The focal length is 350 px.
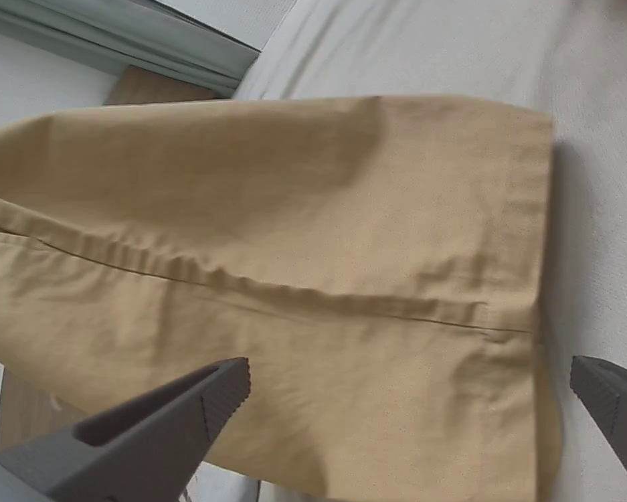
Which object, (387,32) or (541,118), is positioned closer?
(541,118)

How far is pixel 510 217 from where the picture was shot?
138mm

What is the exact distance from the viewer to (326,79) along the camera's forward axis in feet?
1.596

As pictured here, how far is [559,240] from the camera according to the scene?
0.142 metres

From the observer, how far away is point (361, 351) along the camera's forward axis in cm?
16.4

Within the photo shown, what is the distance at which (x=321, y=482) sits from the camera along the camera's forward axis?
17.5 cm

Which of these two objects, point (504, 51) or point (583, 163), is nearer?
point (583, 163)

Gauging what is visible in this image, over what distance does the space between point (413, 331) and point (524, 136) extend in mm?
110

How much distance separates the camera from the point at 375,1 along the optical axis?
1.337ft

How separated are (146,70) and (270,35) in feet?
1.775

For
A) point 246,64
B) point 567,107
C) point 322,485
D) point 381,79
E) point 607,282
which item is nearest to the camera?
point 607,282

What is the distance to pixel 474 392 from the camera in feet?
0.467

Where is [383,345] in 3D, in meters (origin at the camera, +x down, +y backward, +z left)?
(0.046, -0.163, -0.032)

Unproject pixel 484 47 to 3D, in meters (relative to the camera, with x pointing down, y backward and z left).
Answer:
(-0.152, -0.207, -0.123)

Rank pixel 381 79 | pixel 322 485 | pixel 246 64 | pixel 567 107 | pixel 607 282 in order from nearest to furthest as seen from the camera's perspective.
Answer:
1. pixel 607 282
2. pixel 567 107
3. pixel 322 485
4. pixel 381 79
5. pixel 246 64

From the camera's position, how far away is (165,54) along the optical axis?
1215 millimetres

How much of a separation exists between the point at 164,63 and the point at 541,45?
1.455 meters

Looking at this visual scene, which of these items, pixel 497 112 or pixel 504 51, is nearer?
pixel 497 112

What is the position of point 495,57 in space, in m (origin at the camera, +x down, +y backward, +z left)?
(-0.136, -0.196, -0.124)

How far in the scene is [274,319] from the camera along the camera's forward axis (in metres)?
0.182

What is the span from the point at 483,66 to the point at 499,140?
106 millimetres

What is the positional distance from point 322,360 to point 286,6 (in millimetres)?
1348

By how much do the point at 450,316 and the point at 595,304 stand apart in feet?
0.223
